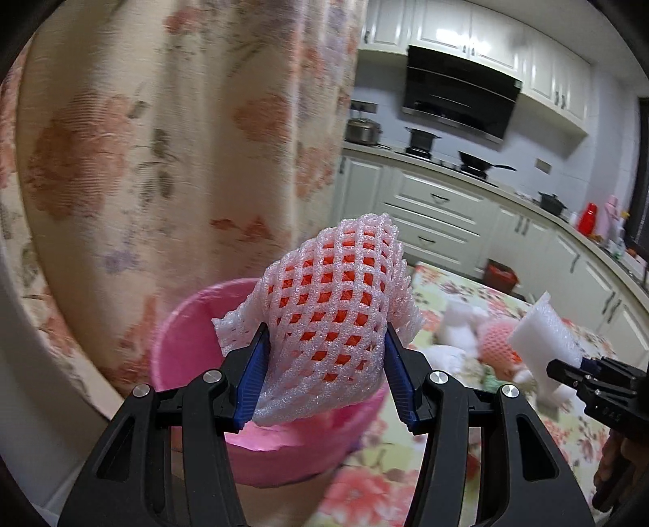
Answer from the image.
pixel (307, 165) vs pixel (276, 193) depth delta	12 cm
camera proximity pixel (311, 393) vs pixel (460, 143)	pixel (311, 393)
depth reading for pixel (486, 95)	126 cm
